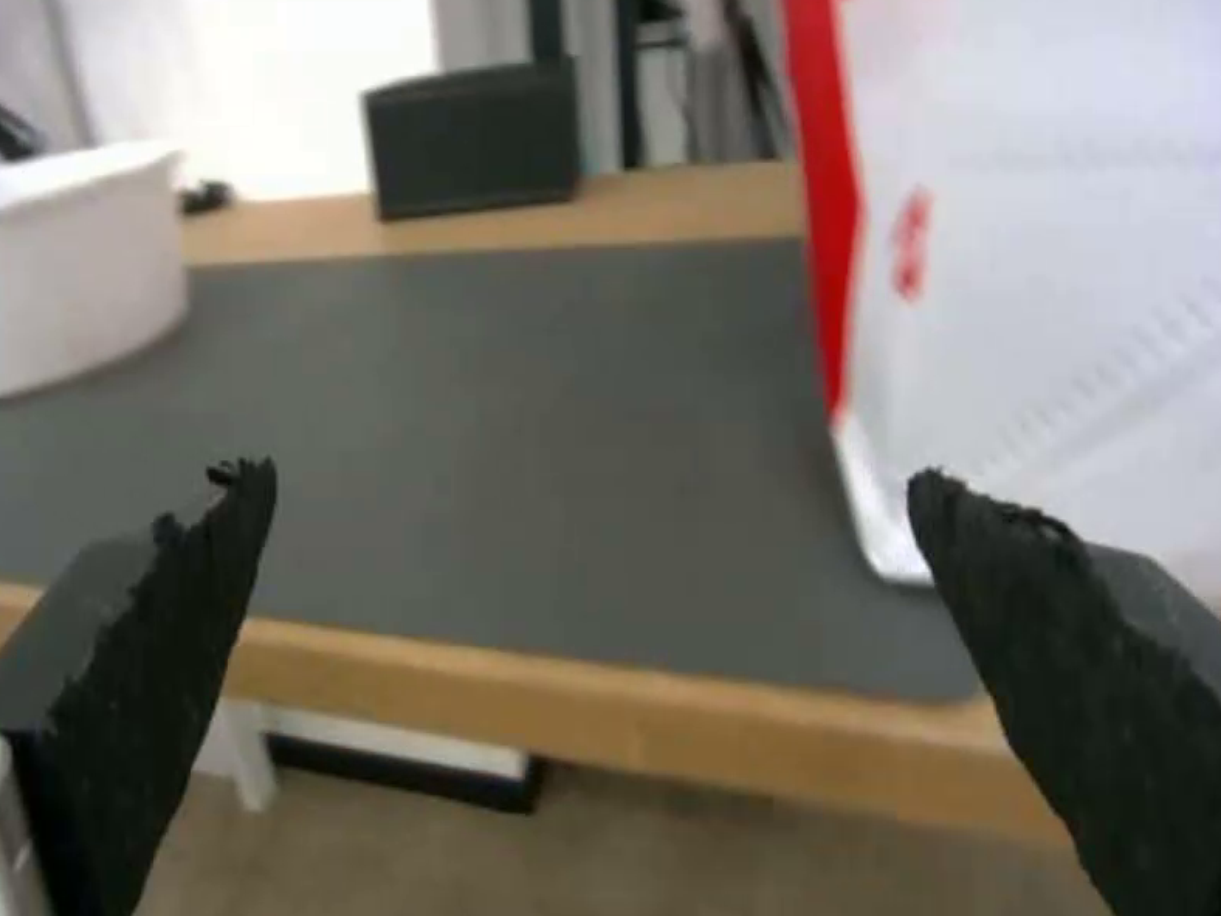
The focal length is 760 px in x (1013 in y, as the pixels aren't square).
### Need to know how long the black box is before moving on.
I'd put the black box at 204 mm.

